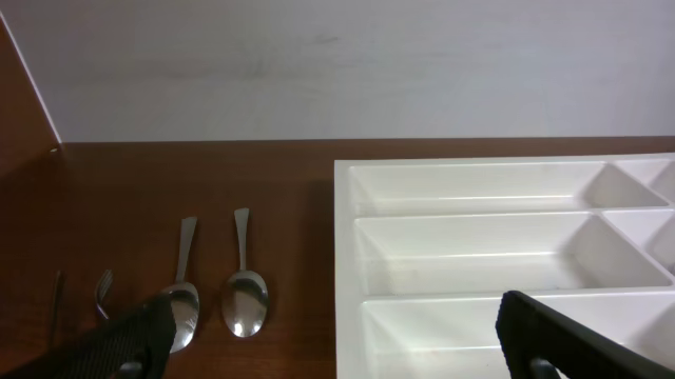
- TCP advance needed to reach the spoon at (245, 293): 15.9 centimetres
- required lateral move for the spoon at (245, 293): left
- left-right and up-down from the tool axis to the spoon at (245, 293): 8.2 centimetres left / 14.2 centimetres down
